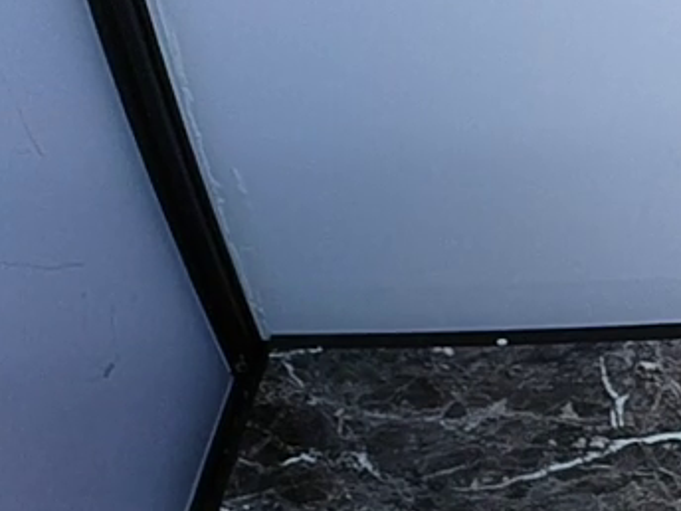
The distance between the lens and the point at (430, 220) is 52.0 cm.
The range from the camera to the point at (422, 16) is 42.0 cm.
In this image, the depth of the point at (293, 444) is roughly 50.8 cm.
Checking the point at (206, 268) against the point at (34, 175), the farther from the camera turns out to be the point at (206, 268).
